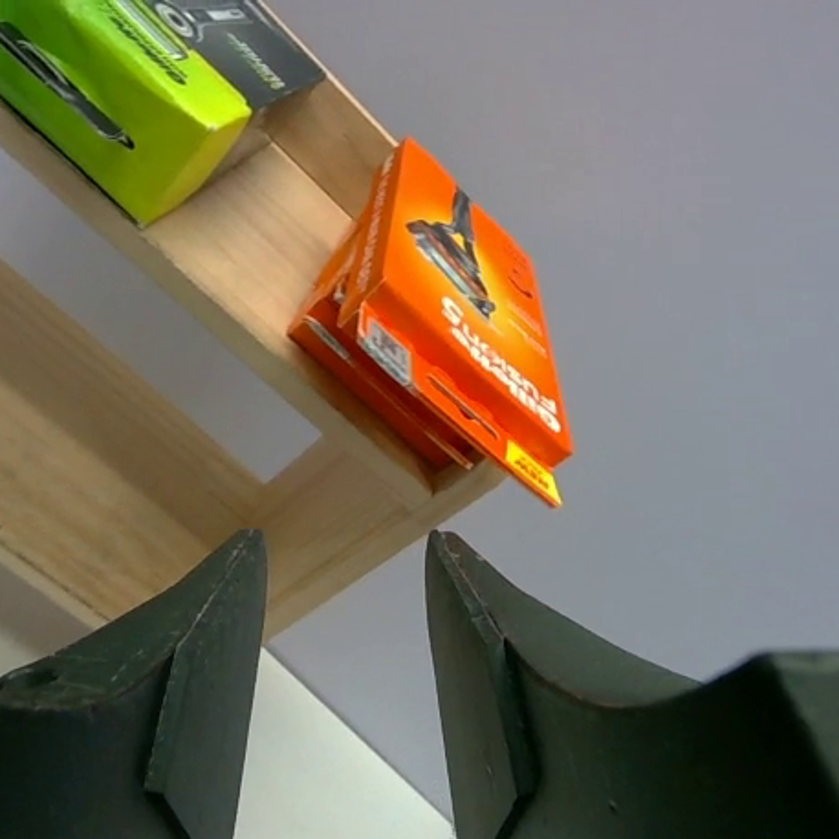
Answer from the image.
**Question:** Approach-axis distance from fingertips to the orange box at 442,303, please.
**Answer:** Approx. 127 mm

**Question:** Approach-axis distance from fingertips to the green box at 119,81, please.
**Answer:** Approx. 182 mm

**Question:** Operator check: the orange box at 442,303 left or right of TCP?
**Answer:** Right

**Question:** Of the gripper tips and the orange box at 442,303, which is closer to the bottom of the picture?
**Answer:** The gripper tips

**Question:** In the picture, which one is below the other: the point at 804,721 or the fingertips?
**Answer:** The point at 804,721

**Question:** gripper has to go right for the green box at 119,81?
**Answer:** No

